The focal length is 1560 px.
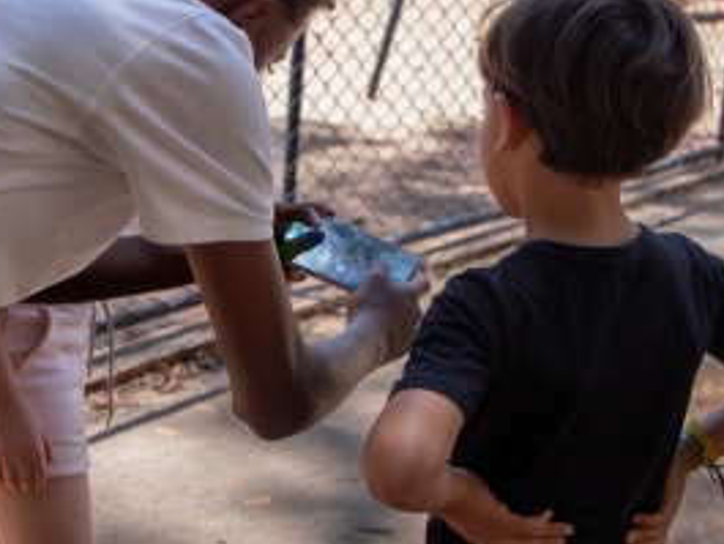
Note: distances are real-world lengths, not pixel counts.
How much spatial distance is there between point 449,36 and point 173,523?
30.5ft

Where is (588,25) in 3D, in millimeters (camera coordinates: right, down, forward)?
(230, -249, 1582)

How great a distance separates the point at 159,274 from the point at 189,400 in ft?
7.37

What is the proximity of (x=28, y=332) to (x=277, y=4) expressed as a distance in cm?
66

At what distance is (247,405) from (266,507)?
2042 millimetres

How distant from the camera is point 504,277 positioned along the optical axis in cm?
163

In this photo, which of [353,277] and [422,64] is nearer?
[353,277]

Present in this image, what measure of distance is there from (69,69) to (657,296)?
687 mm

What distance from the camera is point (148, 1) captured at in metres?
1.44

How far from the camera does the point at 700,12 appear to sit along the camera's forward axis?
15393mm

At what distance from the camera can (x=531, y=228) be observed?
1707 mm

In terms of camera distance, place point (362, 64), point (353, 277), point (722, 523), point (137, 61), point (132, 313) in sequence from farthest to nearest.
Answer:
point (362, 64) > point (132, 313) > point (722, 523) > point (353, 277) > point (137, 61)

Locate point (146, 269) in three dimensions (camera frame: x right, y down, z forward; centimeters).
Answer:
(-28, 0, 201)

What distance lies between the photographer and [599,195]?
1672mm

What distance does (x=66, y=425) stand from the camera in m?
2.17

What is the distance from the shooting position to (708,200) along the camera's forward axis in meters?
7.05

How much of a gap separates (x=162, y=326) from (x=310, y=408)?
3.13 meters

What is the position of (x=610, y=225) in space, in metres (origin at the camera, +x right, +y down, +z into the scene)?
(0.27, -0.05, 1.69)

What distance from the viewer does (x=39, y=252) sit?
150cm

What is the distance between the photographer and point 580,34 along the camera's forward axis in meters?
1.58

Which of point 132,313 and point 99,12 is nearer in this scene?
point 99,12

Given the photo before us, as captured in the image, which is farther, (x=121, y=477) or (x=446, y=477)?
(x=121, y=477)

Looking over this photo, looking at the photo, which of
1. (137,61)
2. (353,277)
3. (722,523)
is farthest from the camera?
(722,523)
